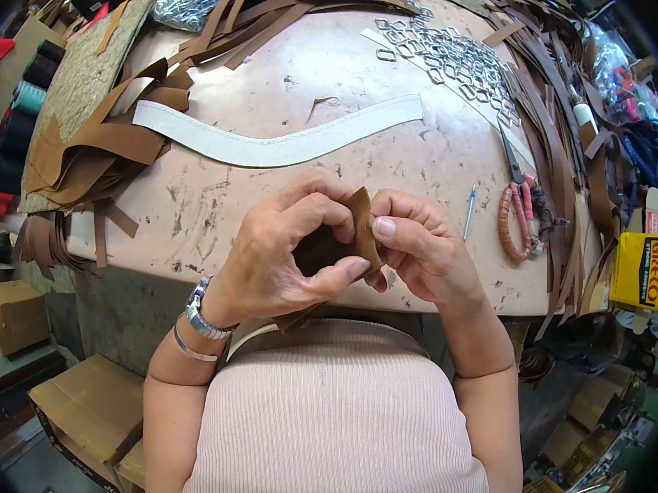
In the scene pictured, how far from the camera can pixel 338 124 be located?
0.243 m

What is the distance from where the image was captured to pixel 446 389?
223 millimetres

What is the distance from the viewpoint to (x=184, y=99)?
213 mm

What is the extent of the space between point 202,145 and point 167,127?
0.057 meters

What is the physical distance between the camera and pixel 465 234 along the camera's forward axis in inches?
10.09

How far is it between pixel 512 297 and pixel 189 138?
439 mm

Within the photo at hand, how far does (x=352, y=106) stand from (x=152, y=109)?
0.237 meters

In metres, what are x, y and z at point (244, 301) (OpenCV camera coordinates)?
(-0.053, 0.035, 0.151)

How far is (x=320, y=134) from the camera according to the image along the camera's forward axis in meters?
0.243

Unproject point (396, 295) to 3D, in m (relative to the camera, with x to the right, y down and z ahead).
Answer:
(0.070, 0.051, 0.253)

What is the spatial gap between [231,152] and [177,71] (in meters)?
0.164

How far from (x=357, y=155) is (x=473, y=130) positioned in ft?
0.528

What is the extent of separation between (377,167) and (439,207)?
112 mm

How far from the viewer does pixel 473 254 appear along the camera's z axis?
0.852ft

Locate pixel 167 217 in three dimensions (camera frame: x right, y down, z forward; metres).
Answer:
(-0.178, -0.033, 0.237)

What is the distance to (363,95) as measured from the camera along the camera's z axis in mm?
244

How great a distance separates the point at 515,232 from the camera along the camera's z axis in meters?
0.259

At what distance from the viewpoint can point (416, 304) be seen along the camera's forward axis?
0.846 feet
